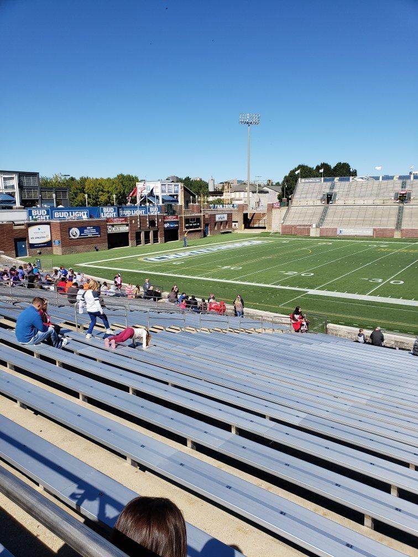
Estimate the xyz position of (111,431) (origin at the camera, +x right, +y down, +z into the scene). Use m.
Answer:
(-1.07, 1.68, 4.60)

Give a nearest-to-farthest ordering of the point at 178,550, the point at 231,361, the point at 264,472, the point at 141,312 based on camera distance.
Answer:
1. the point at 178,550
2. the point at 264,472
3. the point at 231,361
4. the point at 141,312

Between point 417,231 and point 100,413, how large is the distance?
187 feet

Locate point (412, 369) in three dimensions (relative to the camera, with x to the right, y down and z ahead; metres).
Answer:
(4.91, 2.21, 10.15)

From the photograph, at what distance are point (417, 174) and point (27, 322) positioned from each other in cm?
7667

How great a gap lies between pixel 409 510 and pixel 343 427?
5.58 feet

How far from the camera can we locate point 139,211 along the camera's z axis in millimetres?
51375

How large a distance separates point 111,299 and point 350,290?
1627 centimetres

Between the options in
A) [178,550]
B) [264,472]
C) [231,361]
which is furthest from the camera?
[231,361]

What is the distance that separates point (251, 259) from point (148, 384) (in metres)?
34.6

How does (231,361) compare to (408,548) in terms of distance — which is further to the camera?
(231,361)

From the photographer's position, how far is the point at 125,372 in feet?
21.3

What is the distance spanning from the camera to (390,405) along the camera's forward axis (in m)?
6.75

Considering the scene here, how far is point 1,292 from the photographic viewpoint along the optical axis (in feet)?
44.1

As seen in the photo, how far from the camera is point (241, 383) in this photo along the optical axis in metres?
6.89

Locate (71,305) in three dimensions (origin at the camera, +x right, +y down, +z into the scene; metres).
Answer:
(-4.03, 0.79, 12.32)

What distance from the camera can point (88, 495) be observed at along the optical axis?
3547 millimetres

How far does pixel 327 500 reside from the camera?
14.4ft

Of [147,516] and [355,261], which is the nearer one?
[147,516]

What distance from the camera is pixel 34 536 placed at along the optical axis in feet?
11.0

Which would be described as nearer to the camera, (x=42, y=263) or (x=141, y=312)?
(x=141, y=312)

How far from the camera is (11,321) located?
10.9 meters

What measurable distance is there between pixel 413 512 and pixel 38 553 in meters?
3.08
